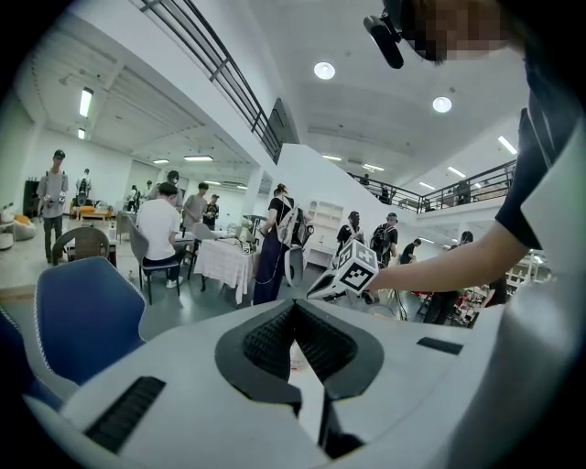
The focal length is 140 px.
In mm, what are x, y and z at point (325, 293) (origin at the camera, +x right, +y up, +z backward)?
(78, -148, -325)

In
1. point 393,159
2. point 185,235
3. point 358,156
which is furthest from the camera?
point 358,156

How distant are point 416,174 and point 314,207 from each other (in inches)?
293.72

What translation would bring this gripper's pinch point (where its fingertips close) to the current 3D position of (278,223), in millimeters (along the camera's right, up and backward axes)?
(-185, 170, -1445)

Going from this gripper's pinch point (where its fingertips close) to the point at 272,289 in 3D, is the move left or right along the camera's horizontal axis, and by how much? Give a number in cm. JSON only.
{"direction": "left", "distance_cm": 29.1}

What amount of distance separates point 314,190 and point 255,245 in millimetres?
3399

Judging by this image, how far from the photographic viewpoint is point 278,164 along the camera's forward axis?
4694 mm

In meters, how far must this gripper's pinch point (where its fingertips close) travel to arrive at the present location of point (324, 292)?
0.25

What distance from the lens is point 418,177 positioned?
6.22 metres

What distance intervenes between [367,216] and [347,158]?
567.2cm

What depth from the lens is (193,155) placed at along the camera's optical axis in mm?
3822

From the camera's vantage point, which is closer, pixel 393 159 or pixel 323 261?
pixel 323 261

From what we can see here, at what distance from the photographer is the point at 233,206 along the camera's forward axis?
752.2 centimetres

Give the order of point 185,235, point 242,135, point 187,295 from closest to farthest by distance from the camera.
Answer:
point 187,295, point 185,235, point 242,135

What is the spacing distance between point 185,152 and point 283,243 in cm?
510.7

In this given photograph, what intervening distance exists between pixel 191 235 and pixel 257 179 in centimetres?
240.8

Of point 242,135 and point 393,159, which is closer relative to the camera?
point 242,135

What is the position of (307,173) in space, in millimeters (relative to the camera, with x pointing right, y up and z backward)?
(435, 2064, -4462)

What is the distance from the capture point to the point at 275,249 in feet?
5.16

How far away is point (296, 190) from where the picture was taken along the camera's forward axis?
451.4 cm

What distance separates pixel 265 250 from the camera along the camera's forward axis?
63.15 inches

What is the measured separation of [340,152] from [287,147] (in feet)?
14.94

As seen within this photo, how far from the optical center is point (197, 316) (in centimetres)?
118.4

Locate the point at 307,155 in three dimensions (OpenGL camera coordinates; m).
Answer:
(0.451, 2.790, -4.481)

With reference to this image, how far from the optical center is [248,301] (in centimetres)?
181.0

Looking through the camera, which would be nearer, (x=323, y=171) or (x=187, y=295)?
(x=187, y=295)

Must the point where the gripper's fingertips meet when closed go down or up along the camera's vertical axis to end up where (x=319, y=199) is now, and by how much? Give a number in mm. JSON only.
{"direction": "up", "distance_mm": 1187}
